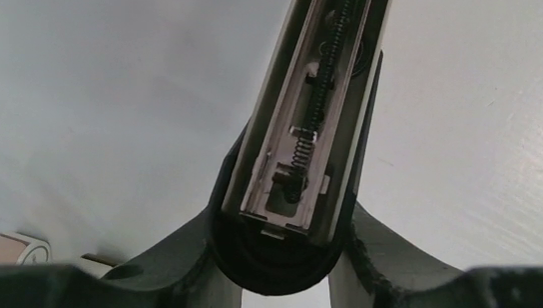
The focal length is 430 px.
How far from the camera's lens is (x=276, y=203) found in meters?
0.09

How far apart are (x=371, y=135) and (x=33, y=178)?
0.20 metres

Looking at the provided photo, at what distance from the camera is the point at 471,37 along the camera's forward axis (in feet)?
0.53

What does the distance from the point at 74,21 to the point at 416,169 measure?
175mm

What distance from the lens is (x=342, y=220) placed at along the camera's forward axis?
0.10 m

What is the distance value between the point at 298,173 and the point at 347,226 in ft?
0.05

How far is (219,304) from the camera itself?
7.9 cm

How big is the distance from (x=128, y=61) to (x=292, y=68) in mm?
136

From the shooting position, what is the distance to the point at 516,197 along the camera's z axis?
0.588ft

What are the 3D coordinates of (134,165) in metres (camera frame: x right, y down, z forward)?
(-0.072, 0.006, 0.231)

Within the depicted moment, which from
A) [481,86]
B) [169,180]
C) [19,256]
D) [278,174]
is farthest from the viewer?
[19,256]

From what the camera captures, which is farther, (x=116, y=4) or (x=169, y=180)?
(x=169, y=180)

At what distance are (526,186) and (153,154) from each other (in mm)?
176

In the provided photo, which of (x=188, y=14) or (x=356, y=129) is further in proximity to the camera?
(x=188, y=14)

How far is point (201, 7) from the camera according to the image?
0.616ft

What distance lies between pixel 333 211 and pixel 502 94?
4.39 inches

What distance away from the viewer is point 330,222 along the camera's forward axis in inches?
3.68

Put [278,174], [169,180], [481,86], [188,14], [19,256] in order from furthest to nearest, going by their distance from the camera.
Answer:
[19,256]
[169,180]
[188,14]
[481,86]
[278,174]

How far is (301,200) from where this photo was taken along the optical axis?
0.09 metres

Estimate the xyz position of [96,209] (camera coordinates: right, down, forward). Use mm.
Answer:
(-100, 32, 252)

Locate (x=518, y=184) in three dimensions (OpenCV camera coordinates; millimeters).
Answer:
(104, 13, 177)

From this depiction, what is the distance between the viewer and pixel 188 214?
23.4cm

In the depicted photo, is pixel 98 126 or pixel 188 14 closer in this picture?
pixel 188 14
